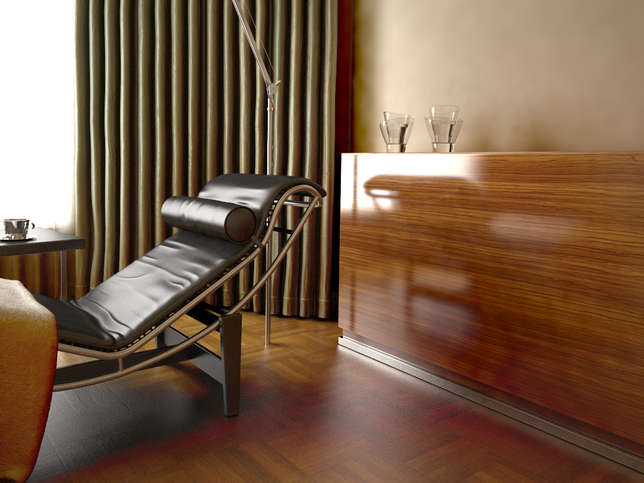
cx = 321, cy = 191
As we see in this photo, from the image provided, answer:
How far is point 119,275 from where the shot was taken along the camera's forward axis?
2136 millimetres

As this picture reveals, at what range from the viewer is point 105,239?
10.6ft

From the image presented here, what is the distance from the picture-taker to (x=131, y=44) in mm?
3108

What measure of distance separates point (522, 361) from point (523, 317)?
15 cm

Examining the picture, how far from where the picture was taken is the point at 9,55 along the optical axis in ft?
9.95

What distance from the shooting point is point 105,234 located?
314 cm

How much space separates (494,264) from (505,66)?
925 millimetres

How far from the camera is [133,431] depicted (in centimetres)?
174

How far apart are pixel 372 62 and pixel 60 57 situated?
70.0 inches

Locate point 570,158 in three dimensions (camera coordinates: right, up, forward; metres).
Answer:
(0.75, 0.10, 1.69)

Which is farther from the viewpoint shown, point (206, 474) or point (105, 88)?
point (105, 88)

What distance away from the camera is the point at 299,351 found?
8.22 feet

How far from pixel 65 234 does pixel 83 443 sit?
3.41 ft

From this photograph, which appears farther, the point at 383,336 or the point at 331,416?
the point at 383,336

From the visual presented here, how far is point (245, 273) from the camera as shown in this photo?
312 cm

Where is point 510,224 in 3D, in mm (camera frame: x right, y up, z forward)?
(631, -111, 1854)

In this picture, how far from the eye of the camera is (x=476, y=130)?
2489 mm

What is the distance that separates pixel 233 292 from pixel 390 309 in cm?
119

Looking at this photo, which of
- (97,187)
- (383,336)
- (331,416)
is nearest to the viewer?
(331,416)

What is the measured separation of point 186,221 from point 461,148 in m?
1.28

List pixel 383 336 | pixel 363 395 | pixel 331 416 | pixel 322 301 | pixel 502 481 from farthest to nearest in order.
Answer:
pixel 322 301, pixel 383 336, pixel 363 395, pixel 331 416, pixel 502 481

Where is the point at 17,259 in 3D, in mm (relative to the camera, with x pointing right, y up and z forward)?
(-1685, -376, 3078)

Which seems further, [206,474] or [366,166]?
[366,166]
